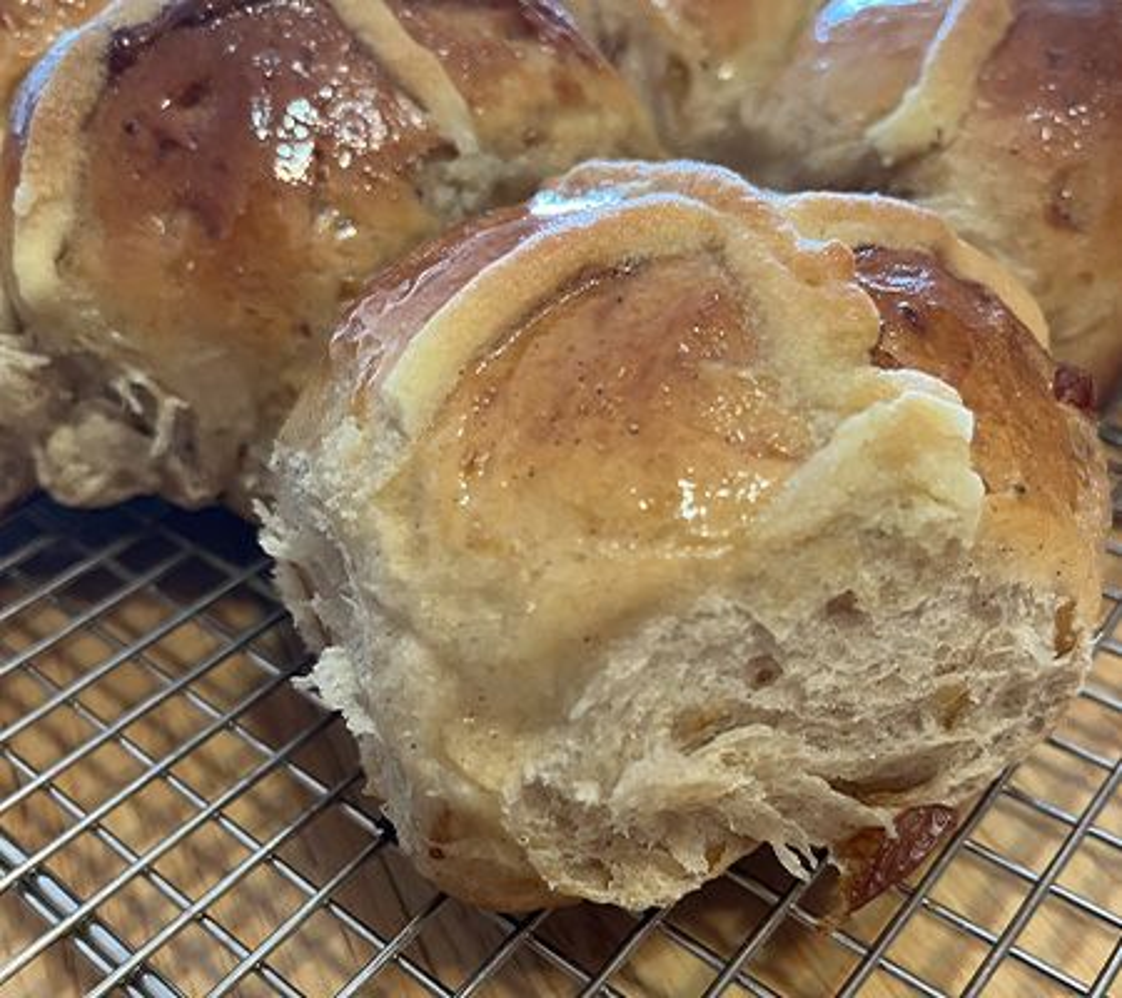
Along the camera's viewing axis, the glazed bun near (686, 537) is 22 cm out.
The glazed bun near (686, 537) is approximately 8 cm in width.
